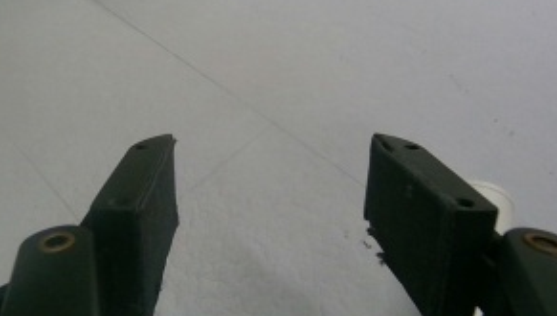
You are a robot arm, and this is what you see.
estimated depth of the surface at (356, 182) - 17.7 cm.
measured depth of the surface at (412, 248) - 8.4 cm.
depth reading for the surface at (16, 129) - 18.4 cm.
the surface at (8, 142) camera depth - 17.9 cm.
the surface at (154, 81) depth from viewpoint - 20.8 cm.
the surface at (2, 138) depth value - 18.0 cm.
camera range to the surface at (110, 190) - 7.4 cm.
